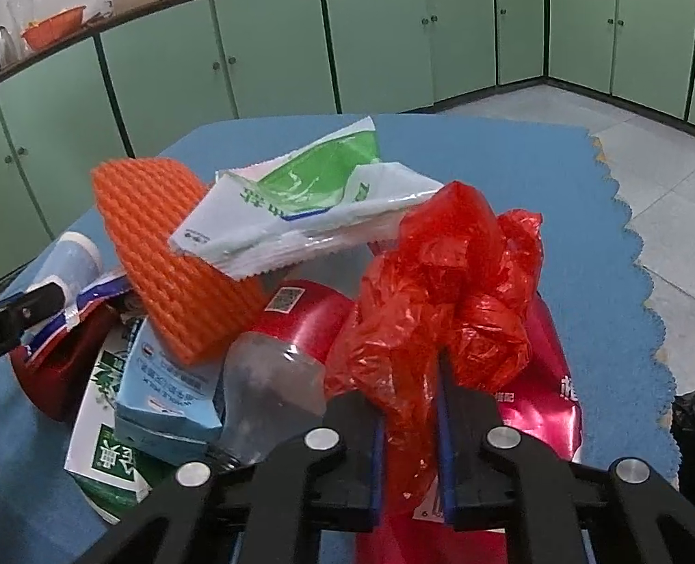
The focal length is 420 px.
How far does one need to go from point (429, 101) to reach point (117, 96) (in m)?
1.377

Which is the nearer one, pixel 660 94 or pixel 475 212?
pixel 475 212

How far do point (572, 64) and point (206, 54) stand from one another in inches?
74.80

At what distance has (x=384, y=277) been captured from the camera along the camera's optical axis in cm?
12.2

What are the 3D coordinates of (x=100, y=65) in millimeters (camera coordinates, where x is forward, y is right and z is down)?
(1131, -893, -709)

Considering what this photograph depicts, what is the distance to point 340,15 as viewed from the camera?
1.417 m

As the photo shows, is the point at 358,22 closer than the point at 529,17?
Yes

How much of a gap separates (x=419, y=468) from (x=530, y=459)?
0.036 meters

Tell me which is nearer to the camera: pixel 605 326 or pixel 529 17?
pixel 605 326

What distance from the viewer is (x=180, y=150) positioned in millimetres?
526

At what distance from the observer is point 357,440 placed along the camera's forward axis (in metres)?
0.085

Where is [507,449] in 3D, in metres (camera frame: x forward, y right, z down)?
(0.073, 0.030, 0.033)

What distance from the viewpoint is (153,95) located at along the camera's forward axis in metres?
1.286

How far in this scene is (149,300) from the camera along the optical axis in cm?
18.4

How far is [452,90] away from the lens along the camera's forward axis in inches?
72.68

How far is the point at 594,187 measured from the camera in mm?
283

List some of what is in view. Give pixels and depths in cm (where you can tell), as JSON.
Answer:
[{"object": "crumpled red plastic bag", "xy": [443, 303], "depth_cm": 11.8}, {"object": "green-and-white wrapper", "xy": [308, 193]}, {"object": "orange foam net", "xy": [170, 248]}, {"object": "clear bottle", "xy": [273, 378]}]

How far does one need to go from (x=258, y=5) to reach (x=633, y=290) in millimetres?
1551
